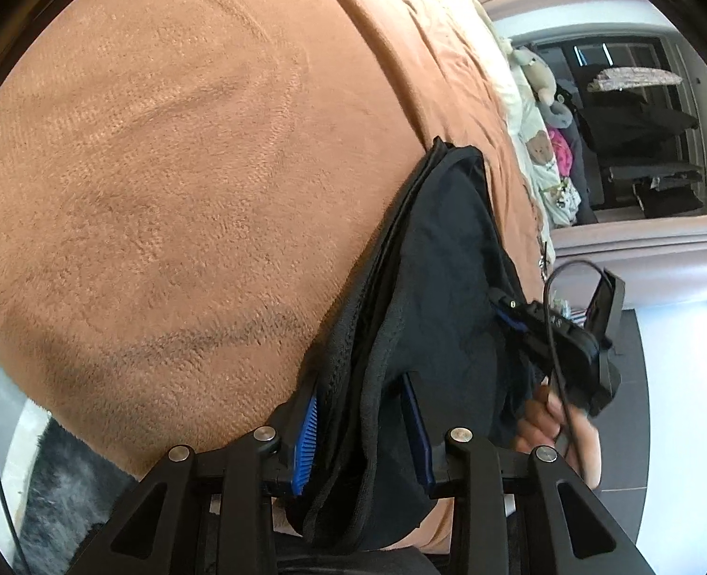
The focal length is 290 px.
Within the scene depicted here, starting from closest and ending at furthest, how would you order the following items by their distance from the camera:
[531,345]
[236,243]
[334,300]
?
1. [236,243]
2. [334,300]
3. [531,345]

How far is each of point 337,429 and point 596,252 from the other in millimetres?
1913

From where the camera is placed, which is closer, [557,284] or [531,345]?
[531,345]

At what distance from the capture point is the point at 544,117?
1.187 metres

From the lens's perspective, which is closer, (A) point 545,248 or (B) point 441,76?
(B) point 441,76

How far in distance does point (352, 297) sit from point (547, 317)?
0.165 metres

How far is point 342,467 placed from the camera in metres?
0.097

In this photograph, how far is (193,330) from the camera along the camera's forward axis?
0.082 meters

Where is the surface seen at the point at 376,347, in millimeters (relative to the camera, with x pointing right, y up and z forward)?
(9, -24, 115)

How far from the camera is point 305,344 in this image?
0.118 metres

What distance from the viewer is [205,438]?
79mm

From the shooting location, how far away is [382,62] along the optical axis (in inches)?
8.25

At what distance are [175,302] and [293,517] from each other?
0.096 meters

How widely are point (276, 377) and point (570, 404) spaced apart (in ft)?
0.753

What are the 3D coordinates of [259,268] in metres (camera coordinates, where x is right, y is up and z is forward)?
(-0.036, 0.008, 0.106)

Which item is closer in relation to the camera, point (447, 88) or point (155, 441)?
point (155, 441)

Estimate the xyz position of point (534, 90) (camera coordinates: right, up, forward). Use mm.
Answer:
(982, 1105, 1092)

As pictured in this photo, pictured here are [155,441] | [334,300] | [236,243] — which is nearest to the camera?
[155,441]

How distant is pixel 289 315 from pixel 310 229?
0.041 m

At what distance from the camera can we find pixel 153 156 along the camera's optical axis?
0.073m

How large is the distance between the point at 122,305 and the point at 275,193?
77 millimetres

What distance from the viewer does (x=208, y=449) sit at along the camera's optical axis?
0.079 m

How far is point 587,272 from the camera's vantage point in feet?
4.616
